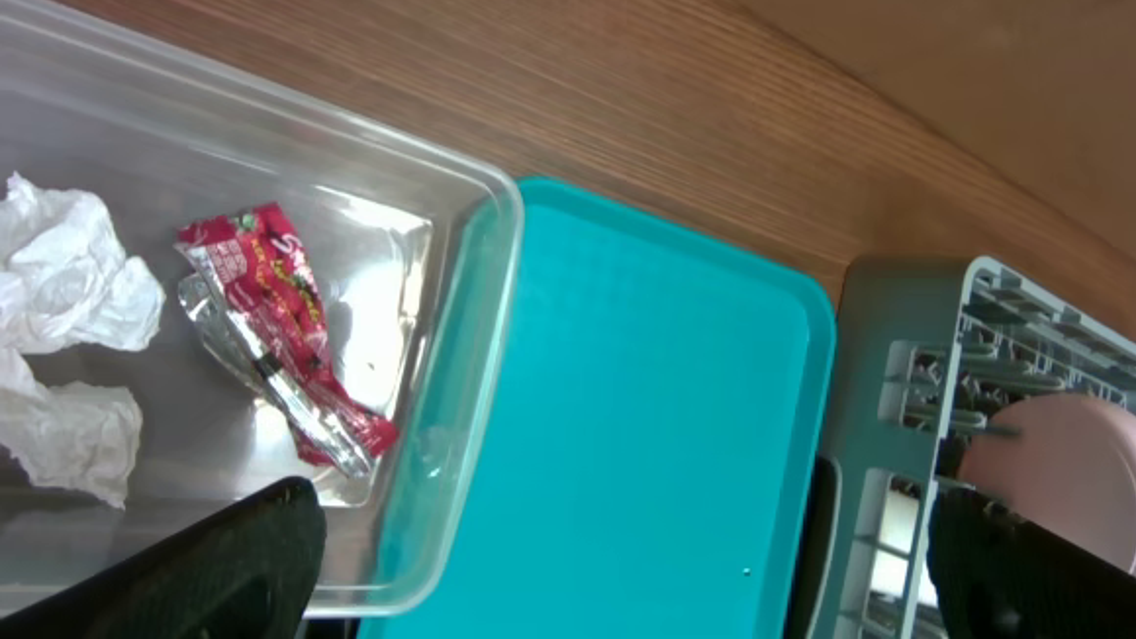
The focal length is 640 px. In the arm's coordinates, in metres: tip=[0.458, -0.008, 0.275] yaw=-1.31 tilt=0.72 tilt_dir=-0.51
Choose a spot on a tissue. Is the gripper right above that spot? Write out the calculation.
Tissue: pixel (81, 294)
Going straight down, the gripper lands at: (348, 364)
Gap right in the image: about -0.107 m
Gap up in the image: about 0.034 m
Image right, in the arm's axes = (cos(yaw), sin(yaw)) = (cos(-1.31), sin(-1.31)) = (0.258, -0.966)
Image up, in the arm's axes = (-sin(yaw), cos(yaw)) = (0.966, 0.258)
Move = gap right * image right + gap up * image up = -0.107 * (0.258, -0.966) + 0.034 * (0.966, 0.258) = (0.005, 0.112) m
New position = tip + move = (0.458, -0.008) + (0.005, 0.112) = (0.463, 0.104) m
Length of the move = sqrt(0.005^2 + 0.112^2) = 0.112 m
Lined up (within 0.02 m)? 0.112 >= 0.02, so no
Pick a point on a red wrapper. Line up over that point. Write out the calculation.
Red wrapper: pixel (245, 247)
Going straight down, the gripper lands at: (348, 364)
Gap right in the image: about -0.048 m
Gap up in the image: about 0.056 m
Image right, in the arm's axes = (cos(yaw), sin(yaw)) = (cos(-1.31), sin(-1.31)) = (0.258, -0.966)
Image up, in the arm's axes = (-sin(yaw), cos(yaw)) = (0.966, 0.258)
Move = gap right * image right + gap up * image up = -0.048 * (0.258, -0.966) + 0.056 * (0.966, 0.258) = (0.042, 0.061) m
New position = tip + move = (0.458, -0.008) + (0.042, 0.061) = (0.500, 0.053) m
Length of the move = sqrt(0.042^2 + 0.061^2) = 0.074 m
Lined up before moving (within 0.02 m)? 0.074 >= 0.02, so no
